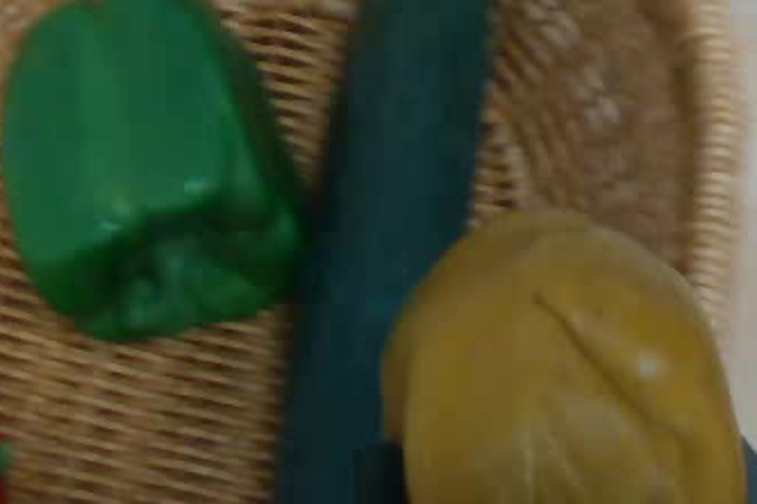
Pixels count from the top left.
Prompt: To reach the green pepper, which way would the cucumber need to slide across the image, right or left?
Response: left

Prompt: Does the green pepper span more than 10 cm in width? True or false?
Response: False

